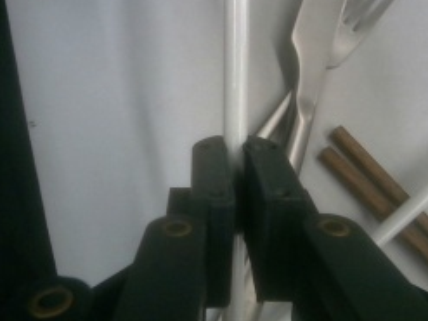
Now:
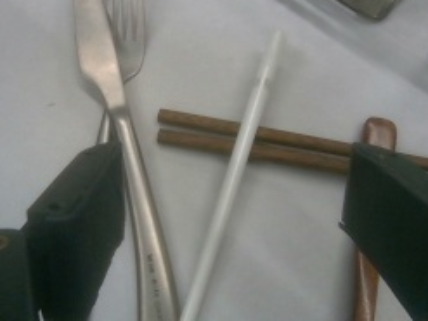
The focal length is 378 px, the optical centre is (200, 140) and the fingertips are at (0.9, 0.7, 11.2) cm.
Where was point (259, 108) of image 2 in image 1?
out of view
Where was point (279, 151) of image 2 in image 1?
[423, 243]
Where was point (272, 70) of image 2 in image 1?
out of view
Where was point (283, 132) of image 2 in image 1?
out of view
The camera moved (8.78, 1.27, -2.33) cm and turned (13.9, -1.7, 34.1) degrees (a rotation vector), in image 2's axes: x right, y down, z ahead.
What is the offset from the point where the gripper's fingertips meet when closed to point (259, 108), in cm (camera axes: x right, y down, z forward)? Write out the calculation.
In image 1: out of view, so can't triangulate
Depth ~ 19.0 cm
Right of the camera = (x - centre x) * depth / focal length = (259 - 200) * 19.0 / 378 = 3.0 cm
Down from the camera = (y - centre y) * depth / focal length = (108 - 140) * 19.0 / 378 = -1.6 cm
Offset = (right, down, depth) - fingertips = (3.0, -1.6, 19.0) - (0.9, 0.7, 11.2) = (2.1, -2.3, 7.8) cm
Between the fingers? no
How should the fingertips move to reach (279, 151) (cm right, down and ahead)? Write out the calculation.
In image 1: (423, 243)
Lens distortion: small
With the camera's turn undone = (423, 243) rotated by (-13.9, 1.7, -34.1) degrees = (499, 183)
Parallax in x = 499 - 279 = 220 px
Pixels from centre = 499 - 200 = 299 px
Depth = (focal length * move right - pixels from centre * move ahead) / parallax = (378 * 8.78 - 299 * (-2.33)) / 220 = (3318.84 - (-696.67)) / 220 = 4015.51 / 220 = 18.3 cm
Right of the camera = (x - centre x) * depth / focal length = (279 - 200) * 18.3 / 378 = 3.8 cm
Down from the camera = (y - centre y) * depth / focal length = (151 - 140) * 18.3 / 378 = 0.5 cm
Offset = (right, down, depth) - fingertips = (3.8, 0.5, 18.3) - (0.9, 0.7, 11.2) = (2.9, -0.2, 7.1) cm
Between the fingers? no
